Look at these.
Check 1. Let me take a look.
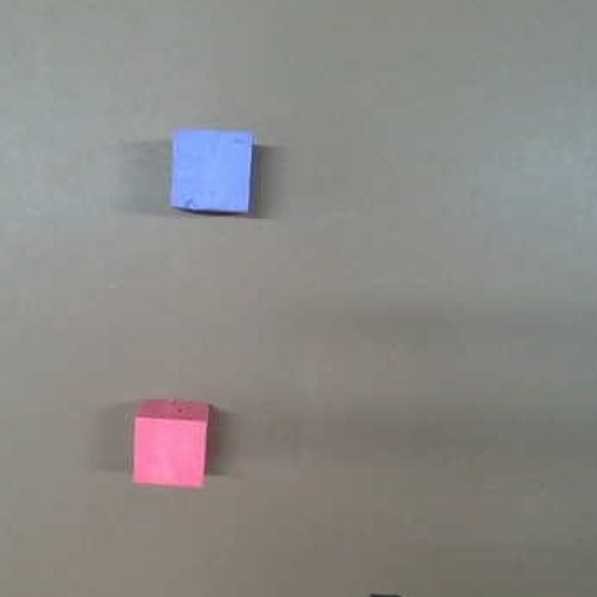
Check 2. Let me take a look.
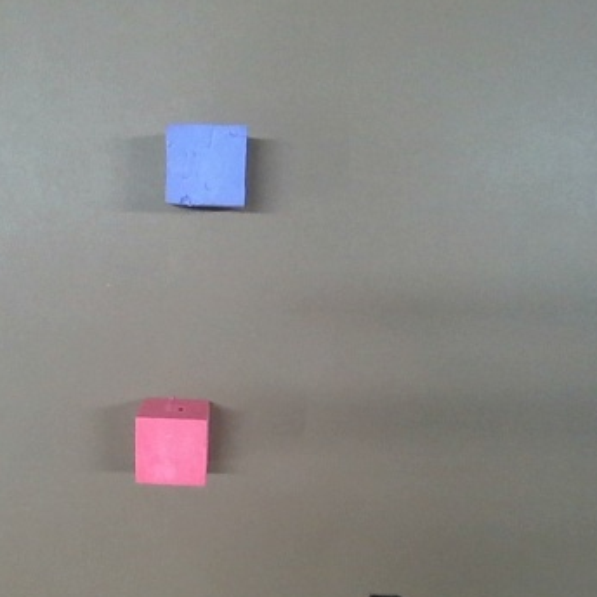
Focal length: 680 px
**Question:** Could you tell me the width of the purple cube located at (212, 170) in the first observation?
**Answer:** 6.0 cm

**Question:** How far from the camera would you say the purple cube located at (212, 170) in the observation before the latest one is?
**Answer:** Estimated at 51.9 cm.

